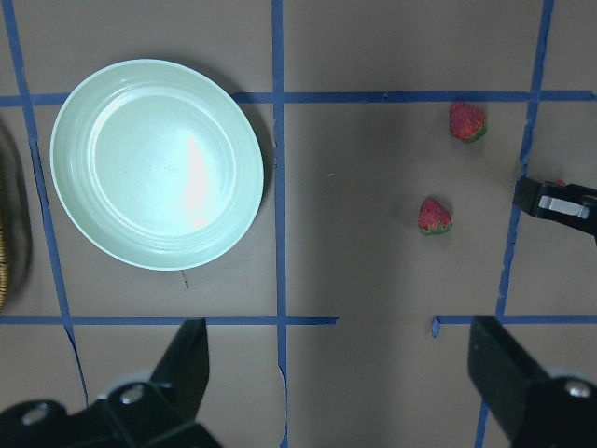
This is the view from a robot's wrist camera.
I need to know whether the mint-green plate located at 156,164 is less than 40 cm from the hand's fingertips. yes
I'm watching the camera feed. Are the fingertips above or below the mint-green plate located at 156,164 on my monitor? below
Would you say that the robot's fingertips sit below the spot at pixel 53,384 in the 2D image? no
